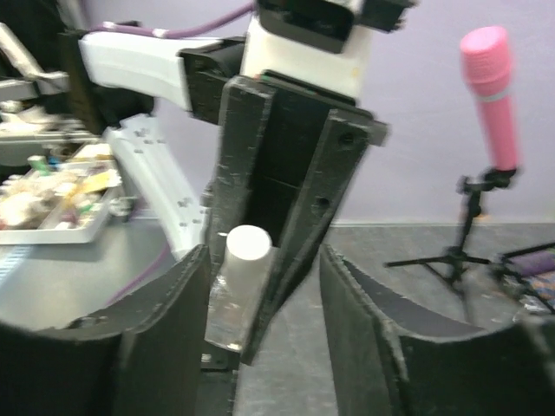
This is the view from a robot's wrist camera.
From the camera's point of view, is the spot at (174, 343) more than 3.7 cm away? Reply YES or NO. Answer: YES
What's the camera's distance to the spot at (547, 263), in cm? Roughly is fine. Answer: 60 cm
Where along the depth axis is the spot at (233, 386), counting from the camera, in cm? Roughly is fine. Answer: 49 cm
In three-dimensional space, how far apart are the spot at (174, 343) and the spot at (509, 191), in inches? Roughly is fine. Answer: 35 in
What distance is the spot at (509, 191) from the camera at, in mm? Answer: 795 mm
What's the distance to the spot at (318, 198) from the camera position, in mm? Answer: 177 mm
